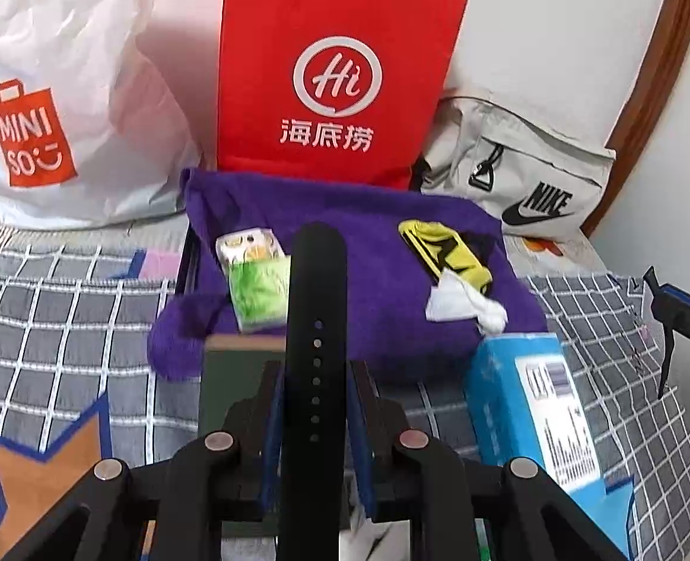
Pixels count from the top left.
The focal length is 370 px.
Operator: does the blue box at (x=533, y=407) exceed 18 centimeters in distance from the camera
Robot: Yes
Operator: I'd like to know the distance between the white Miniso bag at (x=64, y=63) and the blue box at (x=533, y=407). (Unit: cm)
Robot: About 42.7 centimeters, straight-line.
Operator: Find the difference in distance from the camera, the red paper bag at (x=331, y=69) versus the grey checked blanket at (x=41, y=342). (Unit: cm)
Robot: About 8.1 centimeters.
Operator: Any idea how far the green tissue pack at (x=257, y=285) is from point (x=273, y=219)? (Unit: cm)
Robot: Around 11.0 centimeters.
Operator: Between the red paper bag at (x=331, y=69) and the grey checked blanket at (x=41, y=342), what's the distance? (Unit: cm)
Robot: 35.7 centimeters or so.
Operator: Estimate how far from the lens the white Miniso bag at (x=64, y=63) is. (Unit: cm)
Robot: Approximately 16.8 centimeters.
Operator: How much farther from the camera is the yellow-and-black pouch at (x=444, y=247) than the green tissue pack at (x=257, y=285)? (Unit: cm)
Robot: Estimated 10.2 centimeters.
